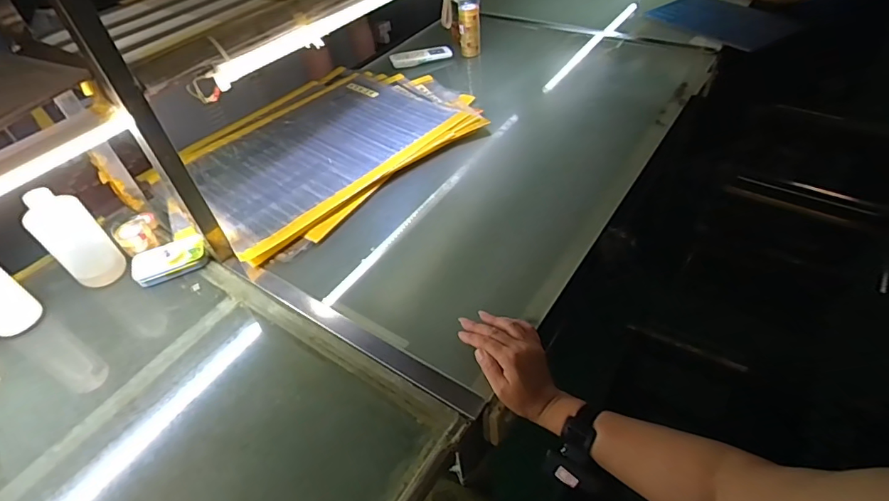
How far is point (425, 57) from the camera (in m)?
1.26
